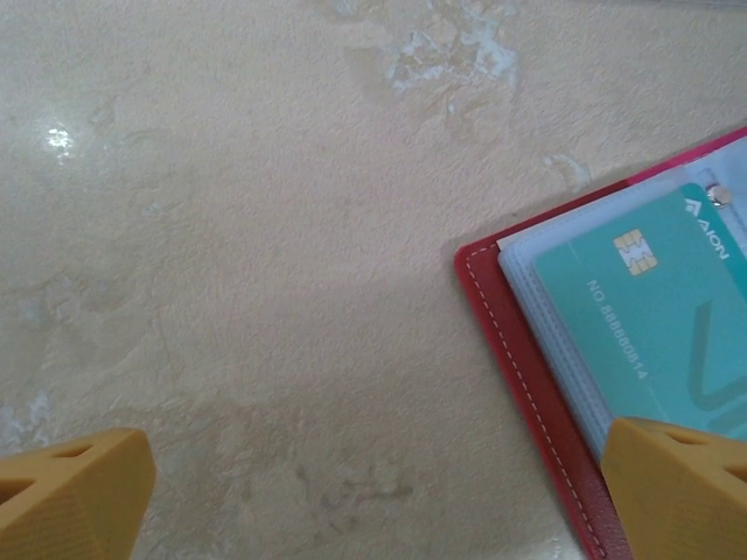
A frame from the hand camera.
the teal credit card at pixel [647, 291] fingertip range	8.1 cm
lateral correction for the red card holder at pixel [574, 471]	right
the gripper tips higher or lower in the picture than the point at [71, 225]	lower
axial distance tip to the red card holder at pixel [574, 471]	1.5 cm
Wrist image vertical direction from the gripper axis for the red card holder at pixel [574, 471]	down
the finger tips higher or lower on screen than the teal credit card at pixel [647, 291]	lower
